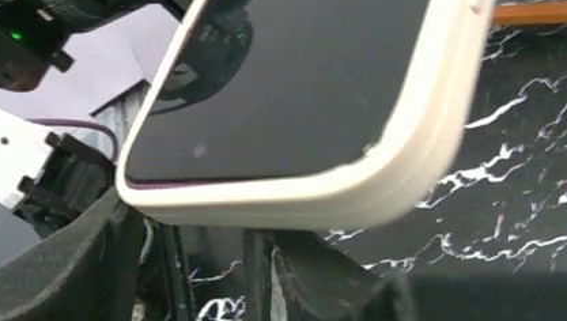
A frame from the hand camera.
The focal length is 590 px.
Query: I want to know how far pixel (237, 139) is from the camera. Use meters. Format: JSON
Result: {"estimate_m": 0.099}
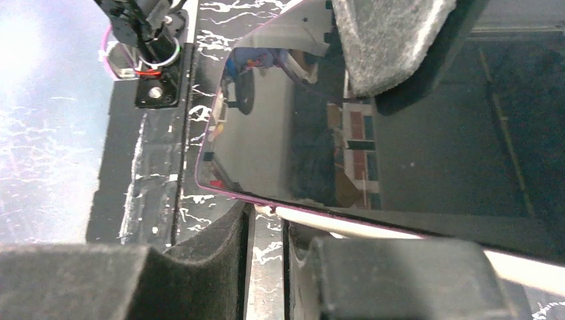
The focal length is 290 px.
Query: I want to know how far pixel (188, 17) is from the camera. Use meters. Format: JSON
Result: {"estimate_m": 0.515}
